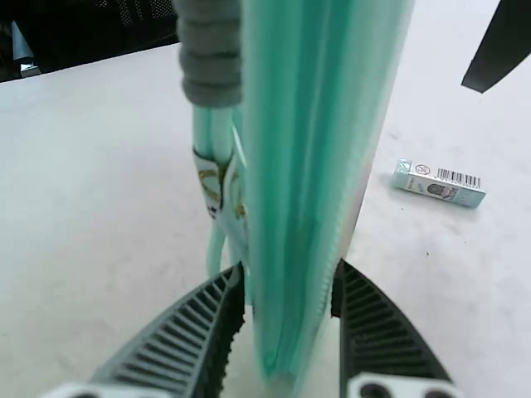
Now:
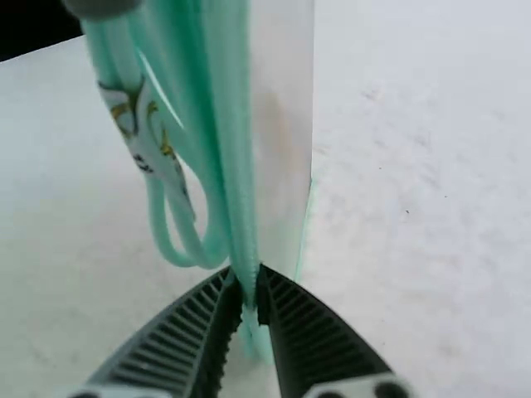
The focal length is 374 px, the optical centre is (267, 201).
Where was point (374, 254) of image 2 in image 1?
[394, 292]
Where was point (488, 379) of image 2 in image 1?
out of view
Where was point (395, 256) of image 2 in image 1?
[415, 295]
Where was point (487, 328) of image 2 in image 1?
[502, 374]
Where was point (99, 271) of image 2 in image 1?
[127, 283]
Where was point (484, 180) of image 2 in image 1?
[503, 229]
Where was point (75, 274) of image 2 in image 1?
[104, 283]
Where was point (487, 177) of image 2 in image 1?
[505, 226]
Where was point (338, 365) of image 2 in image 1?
on the gripper
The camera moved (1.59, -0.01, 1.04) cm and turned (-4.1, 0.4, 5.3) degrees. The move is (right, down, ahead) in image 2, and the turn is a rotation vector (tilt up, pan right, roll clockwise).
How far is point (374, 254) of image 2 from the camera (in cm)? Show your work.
Match in image 1: (394, 292)
Lens distortion: small
Corrected for the turn = (394, 292) rotated by (4.1, -0.4, -5.3) degrees = (396, 252)
Disparity in x = 396 - 374 = 22 px
Pixels from centre = 396 - 267 = 129 px
Depth = (focal length * move right - pixels from centre * move ahead) / disparity = (374 * 1.59 - 129 * 1.04) / 22 = (594.66 - 134.16) / 22 = 460.5 / 22 = 20.9 cm
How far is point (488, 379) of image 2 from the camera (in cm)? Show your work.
Match in image 1: out of view, so can't triangulate
Depth ~ 16.5 cm
